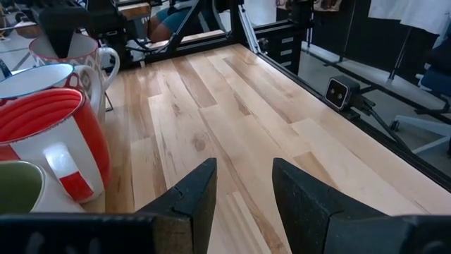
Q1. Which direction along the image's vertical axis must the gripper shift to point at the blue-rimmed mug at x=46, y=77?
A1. up

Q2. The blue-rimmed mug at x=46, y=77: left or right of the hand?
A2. left

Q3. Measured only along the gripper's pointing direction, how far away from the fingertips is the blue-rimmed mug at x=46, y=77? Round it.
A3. around 18 cm

